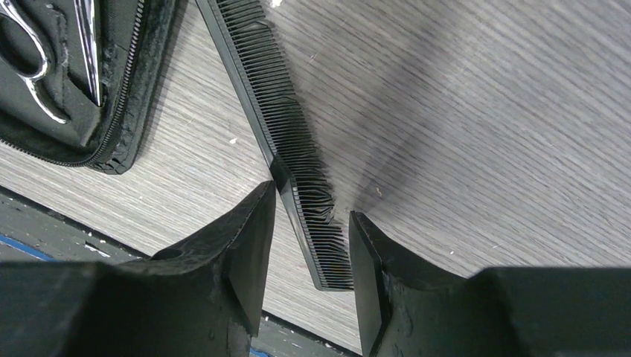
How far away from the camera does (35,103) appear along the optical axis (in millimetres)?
146

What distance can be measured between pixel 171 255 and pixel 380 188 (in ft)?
0.298

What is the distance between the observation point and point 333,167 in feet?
0.461

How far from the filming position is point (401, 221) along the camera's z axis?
152 millimetres

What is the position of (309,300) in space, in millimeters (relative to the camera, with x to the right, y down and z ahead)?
(-5, 80, 214)

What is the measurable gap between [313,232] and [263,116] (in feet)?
0.211

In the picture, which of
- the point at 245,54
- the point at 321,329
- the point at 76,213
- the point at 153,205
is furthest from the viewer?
the point at 321,329

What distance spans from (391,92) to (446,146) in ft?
0.102

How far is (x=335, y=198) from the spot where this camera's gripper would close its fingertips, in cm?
1.4

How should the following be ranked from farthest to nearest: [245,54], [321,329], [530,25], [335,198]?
[321,329]
[335,198]
[245,54]
[530,25]

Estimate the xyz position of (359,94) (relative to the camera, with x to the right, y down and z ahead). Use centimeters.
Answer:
(1.5, -3.1, 11.7)

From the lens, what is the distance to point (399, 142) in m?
0.126

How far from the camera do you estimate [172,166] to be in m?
0.161

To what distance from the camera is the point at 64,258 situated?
0.250m

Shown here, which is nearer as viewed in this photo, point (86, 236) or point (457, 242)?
point (457, 242)

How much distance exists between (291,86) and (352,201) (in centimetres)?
6.0

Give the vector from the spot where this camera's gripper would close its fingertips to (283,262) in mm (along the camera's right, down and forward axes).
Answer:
(-18, 33, 44)

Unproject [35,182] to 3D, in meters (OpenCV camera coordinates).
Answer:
(-0.172, 0.002, 0.194)

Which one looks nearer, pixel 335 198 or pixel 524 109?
pixel 524 109

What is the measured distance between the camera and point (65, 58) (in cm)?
12.5

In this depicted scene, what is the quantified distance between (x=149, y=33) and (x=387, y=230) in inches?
5.06

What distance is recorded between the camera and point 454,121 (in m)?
0.116

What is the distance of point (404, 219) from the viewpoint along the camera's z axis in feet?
0.495

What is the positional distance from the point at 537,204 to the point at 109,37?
0.175 meters

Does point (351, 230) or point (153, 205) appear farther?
point (153, 205)

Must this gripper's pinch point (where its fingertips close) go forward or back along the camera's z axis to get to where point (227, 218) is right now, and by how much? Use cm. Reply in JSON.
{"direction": "back", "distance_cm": 4.0}

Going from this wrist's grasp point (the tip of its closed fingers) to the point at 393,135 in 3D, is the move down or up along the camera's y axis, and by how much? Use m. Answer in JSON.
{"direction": "up", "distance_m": 0.034}
